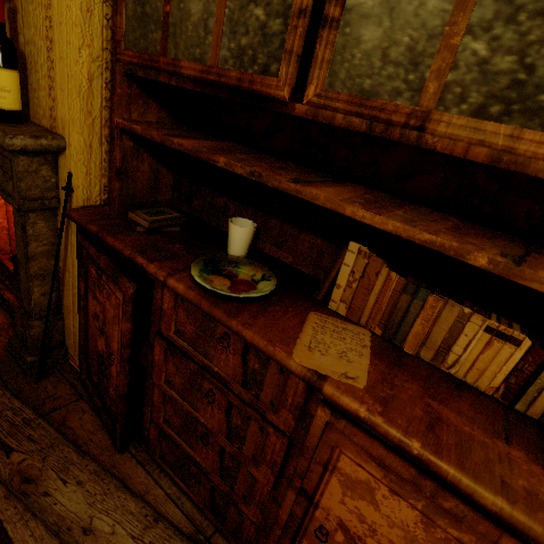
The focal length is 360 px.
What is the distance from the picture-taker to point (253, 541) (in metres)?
1.31

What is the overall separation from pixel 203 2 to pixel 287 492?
4.76 ft

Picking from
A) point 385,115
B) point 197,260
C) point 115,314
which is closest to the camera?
point 385,115

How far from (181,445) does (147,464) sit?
291 mm

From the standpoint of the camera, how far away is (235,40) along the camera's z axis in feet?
3.20

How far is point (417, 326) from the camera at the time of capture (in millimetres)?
1085

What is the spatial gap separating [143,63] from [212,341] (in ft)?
3.23

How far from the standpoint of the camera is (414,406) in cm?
91

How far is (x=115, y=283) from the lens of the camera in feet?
4.25

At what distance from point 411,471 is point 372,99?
0.85 meters

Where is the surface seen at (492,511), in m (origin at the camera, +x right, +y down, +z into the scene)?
(0.43, 0.47, 0.74)

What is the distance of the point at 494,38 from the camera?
703 millimetres

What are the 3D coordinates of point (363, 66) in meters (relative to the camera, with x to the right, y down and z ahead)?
(0.21, -0.47, 0.85)

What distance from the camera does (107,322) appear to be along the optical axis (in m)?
1.47

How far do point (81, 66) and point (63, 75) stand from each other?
0.11 meters

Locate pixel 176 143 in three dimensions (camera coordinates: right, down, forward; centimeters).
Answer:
(-34, -45, 126)

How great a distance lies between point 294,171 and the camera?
120 cm

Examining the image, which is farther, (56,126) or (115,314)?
(56,126)

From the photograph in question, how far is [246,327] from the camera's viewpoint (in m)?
1.05

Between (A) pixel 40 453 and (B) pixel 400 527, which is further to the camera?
(A) pixel 40 453

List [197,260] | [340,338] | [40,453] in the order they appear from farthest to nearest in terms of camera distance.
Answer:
[40,453] > [197,260] > [340,338]

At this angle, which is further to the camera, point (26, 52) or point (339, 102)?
point (26, 52)

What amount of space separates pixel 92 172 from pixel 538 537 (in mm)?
1790
